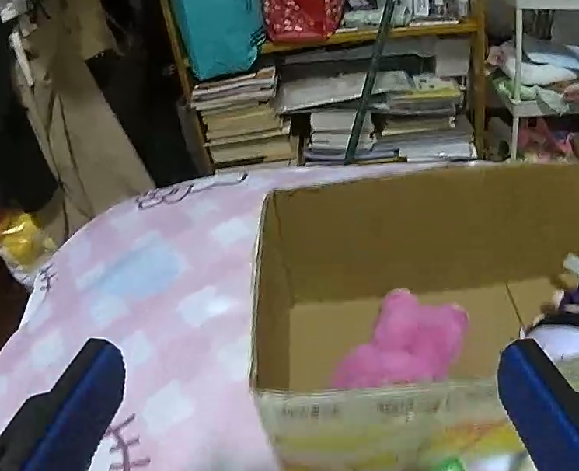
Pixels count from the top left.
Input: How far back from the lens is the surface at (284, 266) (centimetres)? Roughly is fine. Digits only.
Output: 33
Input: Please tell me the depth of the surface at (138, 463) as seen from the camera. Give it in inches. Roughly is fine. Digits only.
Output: 11
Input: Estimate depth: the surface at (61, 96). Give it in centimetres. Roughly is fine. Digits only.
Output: 94
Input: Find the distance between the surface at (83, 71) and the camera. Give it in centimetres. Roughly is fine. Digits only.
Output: 93
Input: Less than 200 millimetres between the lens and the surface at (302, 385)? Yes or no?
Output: no
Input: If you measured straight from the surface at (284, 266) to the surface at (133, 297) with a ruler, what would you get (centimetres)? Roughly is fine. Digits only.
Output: 17
